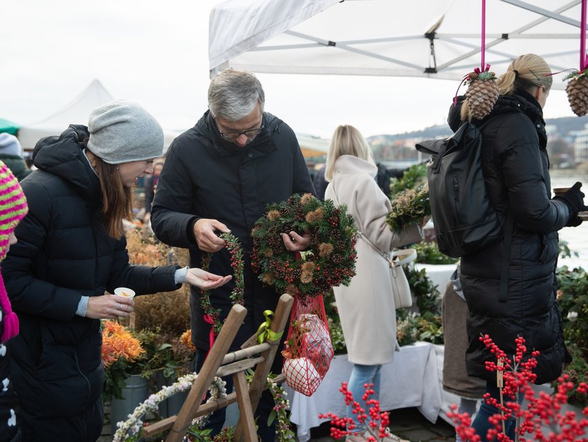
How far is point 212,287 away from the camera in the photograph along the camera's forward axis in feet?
6.50

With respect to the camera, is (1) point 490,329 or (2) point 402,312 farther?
(2) point 402,312

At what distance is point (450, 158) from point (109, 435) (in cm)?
280

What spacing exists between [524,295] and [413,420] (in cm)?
181

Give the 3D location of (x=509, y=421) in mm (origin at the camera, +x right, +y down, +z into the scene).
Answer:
(997, 926, 2598)

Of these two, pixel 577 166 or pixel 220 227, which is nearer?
pixel 220 227

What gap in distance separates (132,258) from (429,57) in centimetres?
300

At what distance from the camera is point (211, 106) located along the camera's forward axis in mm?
2155

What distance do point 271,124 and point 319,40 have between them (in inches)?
76.1

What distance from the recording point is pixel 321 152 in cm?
1538

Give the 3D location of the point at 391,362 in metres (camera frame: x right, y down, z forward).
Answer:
(0.59, 0.85, 3.37)

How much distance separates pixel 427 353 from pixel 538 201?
1856 mm

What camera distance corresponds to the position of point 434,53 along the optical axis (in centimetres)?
453

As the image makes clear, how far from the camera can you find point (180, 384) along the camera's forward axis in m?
1.69

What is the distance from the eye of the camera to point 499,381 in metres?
1.37

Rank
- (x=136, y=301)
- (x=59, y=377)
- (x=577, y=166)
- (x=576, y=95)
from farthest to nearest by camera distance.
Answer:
(x=577, y=166) > (x=136, y=301) > (x=576, y=95) > (x=59, y=377)

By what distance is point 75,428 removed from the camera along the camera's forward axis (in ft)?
6.12

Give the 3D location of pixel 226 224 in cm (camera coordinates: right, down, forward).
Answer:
(-28, 2, 231)

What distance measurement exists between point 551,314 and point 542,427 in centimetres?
97

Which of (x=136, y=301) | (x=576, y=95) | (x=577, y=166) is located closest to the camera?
(x=576, y=95)

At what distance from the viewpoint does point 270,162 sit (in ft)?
7.71

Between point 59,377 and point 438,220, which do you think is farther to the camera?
point 438,220

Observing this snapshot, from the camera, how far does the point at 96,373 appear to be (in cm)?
194
